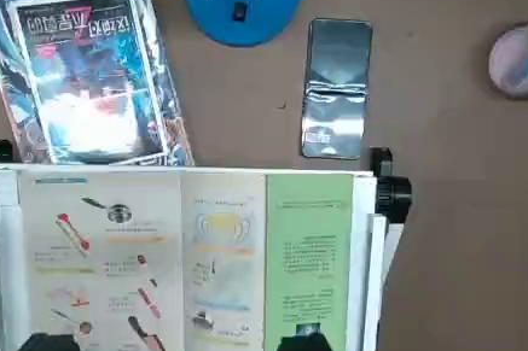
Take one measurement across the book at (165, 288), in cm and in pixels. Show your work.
Actual size ≈ 33.5 cm
Edges: (27, 284), (347, 294)
Size in the image = √((347 - 27)² + (294 - 284)²) = 320 px
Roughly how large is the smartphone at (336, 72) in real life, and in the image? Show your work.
Actual size ≈ 16.8 cm
Edges: (330, 157), (341, 19)
Size in the image = √((341 - 330)² + (157 - 19)²) = 138 px
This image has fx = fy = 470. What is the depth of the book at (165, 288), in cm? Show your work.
Distance from the camera = focal length × actual size / size in the image = 470 × 33.5 / 320 = 49.2 cm
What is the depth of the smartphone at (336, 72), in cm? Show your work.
Distance from the camera = focal length × actual size / size in the image = 470 × 16.8 / 138 = 57.2 cm
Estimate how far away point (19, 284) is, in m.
0.50
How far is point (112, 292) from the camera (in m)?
0.49
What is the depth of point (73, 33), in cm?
54.9
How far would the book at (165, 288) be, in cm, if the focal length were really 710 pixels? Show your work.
Distance from the camera = focal length × actual size / size in the image = 710 × 33.5 / 320 = 74.3 cm
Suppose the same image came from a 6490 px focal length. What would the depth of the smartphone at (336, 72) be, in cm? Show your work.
Distance from the camera = focal length × actual size / size in the image = 6490 × 16.8 / 138 = 790.1 cm
